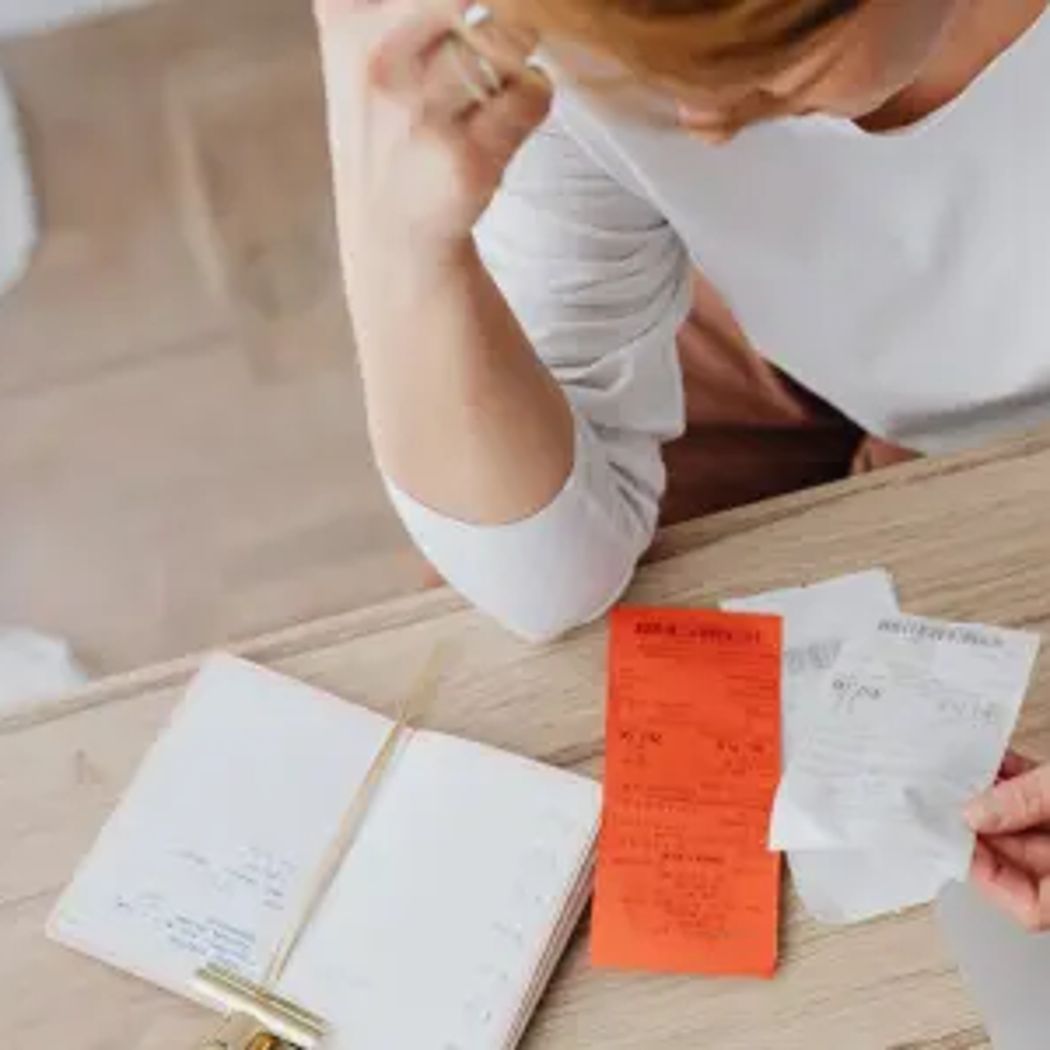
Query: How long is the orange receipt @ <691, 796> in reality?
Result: 0.5 feet.
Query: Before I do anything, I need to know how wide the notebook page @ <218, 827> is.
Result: 0.3 feet.
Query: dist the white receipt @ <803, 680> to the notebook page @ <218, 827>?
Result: 0.9 feet.
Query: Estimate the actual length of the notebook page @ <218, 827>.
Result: 0.5 feet.
